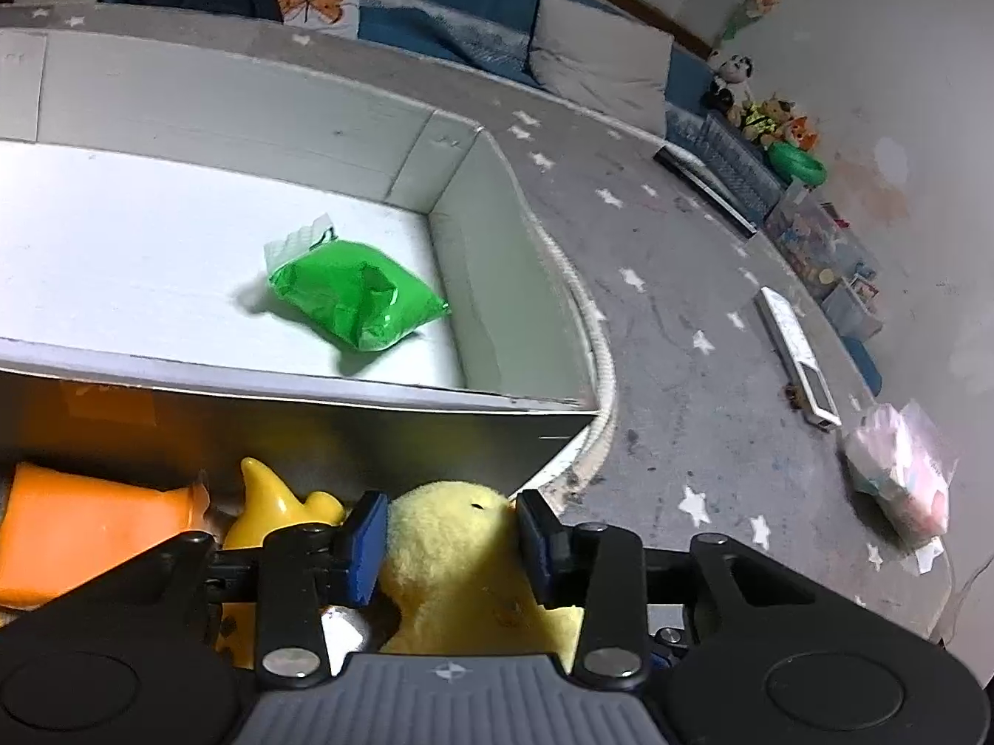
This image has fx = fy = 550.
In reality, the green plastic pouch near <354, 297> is 0.040 meters wide.
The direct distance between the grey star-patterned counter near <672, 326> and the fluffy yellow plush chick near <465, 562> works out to 0.300 meters.
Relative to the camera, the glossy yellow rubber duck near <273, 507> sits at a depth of 0.143 meters.
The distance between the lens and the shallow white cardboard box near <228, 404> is 0.125 meters.
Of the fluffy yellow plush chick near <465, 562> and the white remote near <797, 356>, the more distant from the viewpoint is the white remote.
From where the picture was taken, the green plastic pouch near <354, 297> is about 0.216 meters away.
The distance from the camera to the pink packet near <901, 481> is 0.319 meters.
